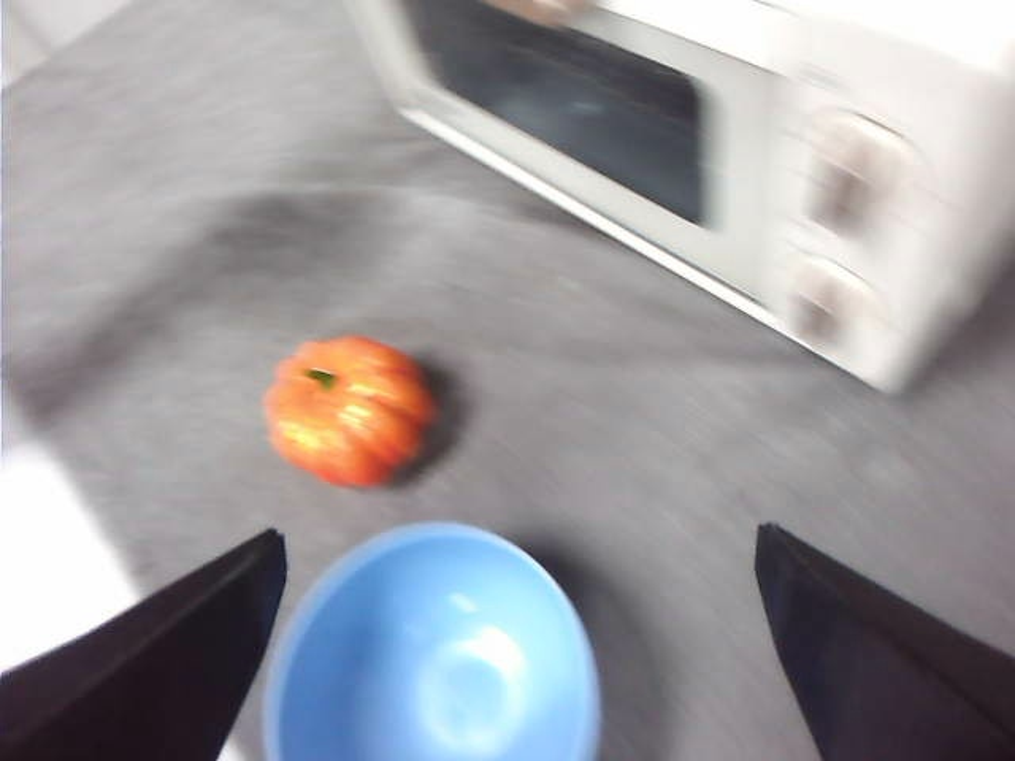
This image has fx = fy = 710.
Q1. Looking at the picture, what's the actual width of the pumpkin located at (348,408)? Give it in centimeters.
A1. I'd estimate 8.9 cm.

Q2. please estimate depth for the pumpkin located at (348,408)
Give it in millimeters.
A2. I'd estimate 369 mm.

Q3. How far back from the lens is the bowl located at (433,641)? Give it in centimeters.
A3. The depth is 35.0 cm.

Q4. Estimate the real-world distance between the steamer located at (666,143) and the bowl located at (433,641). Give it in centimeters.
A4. It's about 26.1 cm.

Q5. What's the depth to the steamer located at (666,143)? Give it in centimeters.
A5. Somewhere near 32.8 cm.

